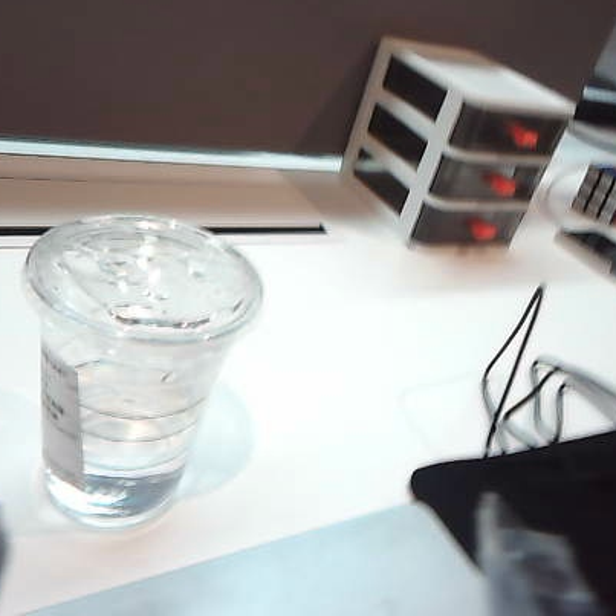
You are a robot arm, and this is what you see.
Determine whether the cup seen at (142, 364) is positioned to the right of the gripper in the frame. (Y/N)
N
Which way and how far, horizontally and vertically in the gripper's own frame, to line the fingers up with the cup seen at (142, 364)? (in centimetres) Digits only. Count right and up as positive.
-5.4, -8.3
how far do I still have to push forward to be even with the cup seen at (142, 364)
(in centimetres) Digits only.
14.0
